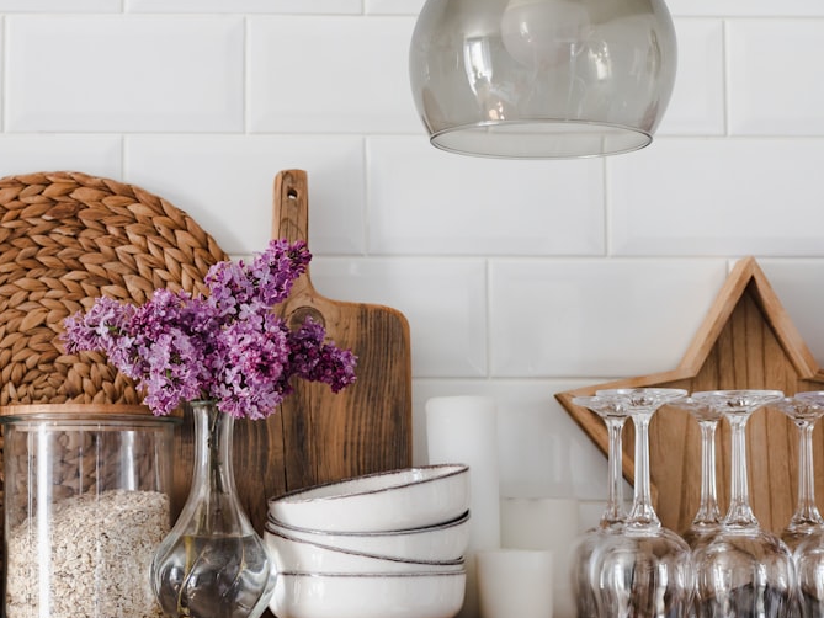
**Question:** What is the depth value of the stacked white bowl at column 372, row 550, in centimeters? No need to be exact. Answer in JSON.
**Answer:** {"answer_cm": 137}

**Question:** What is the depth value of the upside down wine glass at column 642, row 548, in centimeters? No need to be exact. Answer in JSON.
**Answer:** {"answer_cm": 139}

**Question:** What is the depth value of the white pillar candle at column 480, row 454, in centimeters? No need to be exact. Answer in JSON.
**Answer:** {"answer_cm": 148}

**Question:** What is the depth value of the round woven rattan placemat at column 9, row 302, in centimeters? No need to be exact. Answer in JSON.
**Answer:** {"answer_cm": 155}

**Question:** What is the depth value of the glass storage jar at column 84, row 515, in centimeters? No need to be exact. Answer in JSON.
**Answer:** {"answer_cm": 140}

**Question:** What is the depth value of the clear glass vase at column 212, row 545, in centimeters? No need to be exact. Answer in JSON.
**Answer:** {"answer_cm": 137}

